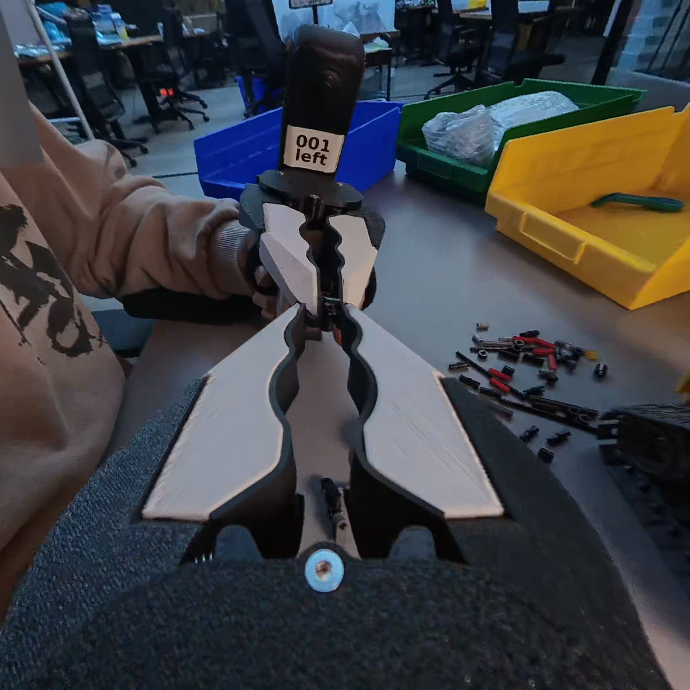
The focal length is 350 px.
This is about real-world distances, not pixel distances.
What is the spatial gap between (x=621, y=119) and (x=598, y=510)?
46.6 centimetres

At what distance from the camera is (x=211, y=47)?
4730 mm

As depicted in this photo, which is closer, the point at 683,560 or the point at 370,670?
the point at 370,670

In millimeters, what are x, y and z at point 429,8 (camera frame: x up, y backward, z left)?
(4571, -4830, -1135)

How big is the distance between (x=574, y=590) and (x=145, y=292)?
16.07 inches

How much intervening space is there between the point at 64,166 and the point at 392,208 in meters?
0.40

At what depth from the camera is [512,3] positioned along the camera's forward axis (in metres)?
2.60

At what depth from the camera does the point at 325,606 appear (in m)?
0.05

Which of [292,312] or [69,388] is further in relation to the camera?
[69,388]

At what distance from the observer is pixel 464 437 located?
0.08m

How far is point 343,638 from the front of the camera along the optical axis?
4.5 centimetres

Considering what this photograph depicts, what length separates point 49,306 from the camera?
25.7cm

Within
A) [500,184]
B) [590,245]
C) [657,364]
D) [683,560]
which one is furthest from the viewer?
[500,184]

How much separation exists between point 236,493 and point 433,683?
1.59 inches

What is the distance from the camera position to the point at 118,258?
33.9 centimetres

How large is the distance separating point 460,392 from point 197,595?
0.232 ft

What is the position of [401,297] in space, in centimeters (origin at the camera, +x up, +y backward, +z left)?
(5.0, -37.4, -5.8)

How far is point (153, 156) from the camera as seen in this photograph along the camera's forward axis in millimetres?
3207

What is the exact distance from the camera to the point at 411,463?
7.3 cm

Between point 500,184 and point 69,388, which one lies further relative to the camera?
point 500,184

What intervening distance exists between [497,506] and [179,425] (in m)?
0.07

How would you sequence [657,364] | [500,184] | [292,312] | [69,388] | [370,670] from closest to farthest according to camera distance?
[370,670] → [292,312] → [69,388] → [657,364] → [500,184]

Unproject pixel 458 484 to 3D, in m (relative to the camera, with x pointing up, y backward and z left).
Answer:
(-0.027, -0.069, -0.022)
